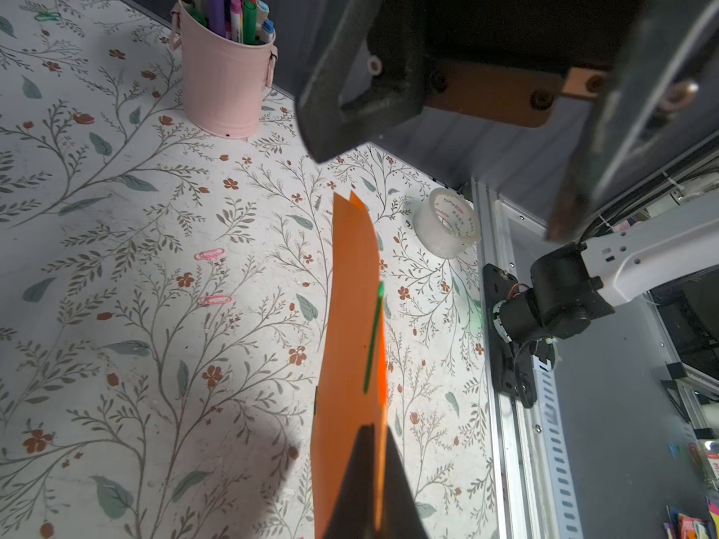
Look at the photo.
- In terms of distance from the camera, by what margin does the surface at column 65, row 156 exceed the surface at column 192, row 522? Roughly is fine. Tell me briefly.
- Roughly 84 millimeters farther from the camera.
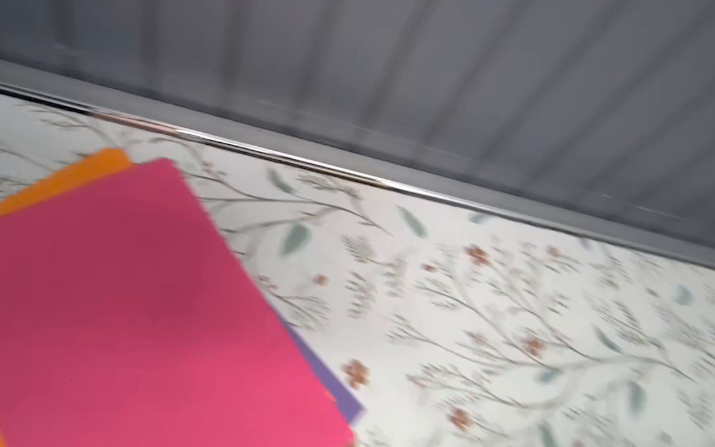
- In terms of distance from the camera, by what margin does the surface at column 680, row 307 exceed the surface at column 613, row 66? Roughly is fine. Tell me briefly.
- Roughly 80 millimeters farther from the camera.
